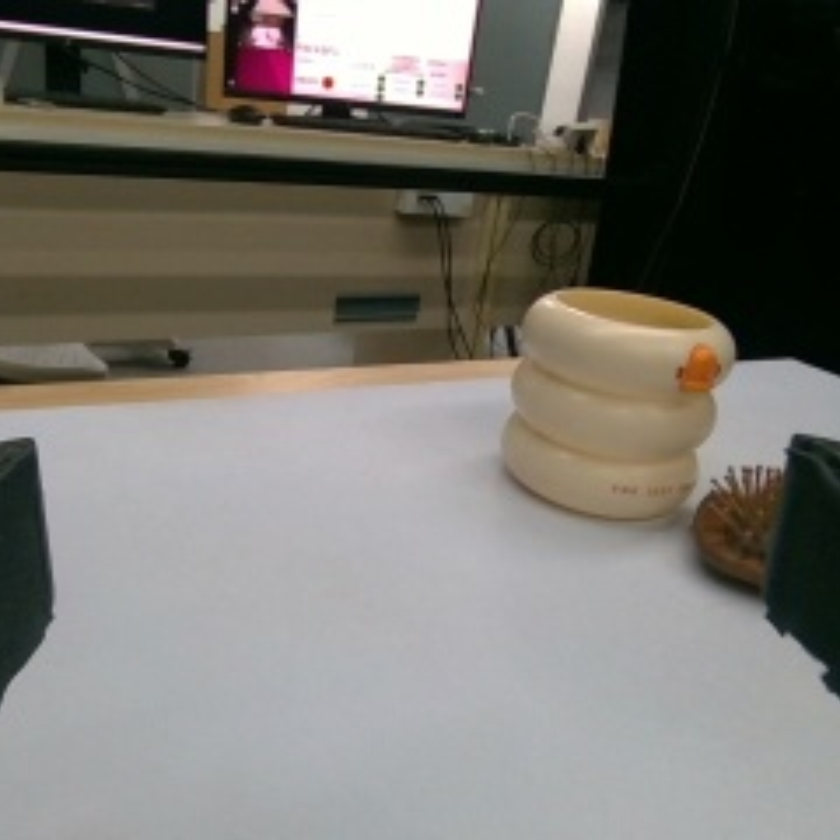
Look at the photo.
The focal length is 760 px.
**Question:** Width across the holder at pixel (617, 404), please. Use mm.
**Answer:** approximately 97 mm

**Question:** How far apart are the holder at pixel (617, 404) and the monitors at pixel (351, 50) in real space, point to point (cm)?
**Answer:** approximately 167.1 cm

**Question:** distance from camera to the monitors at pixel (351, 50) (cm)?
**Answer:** approximately 178.6 cm

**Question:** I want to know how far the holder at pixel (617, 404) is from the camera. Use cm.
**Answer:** approximately 35.8 cm

